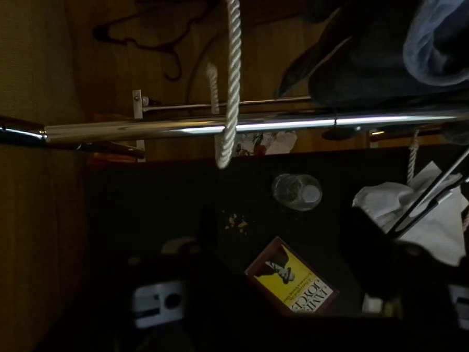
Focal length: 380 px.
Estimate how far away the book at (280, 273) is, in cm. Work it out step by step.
Real size ≈ 18.6 cm
Edge pixels: (259, 254), (319, 310)
Apparent size = √((319 - 259)² + (310 - 254)²) = 82 px
Depth = focal length · real size / apparent size = 380 · 18.6 / 82 = 86.2 cm
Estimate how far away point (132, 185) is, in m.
0.831
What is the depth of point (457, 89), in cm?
38.8
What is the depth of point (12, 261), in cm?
79.2
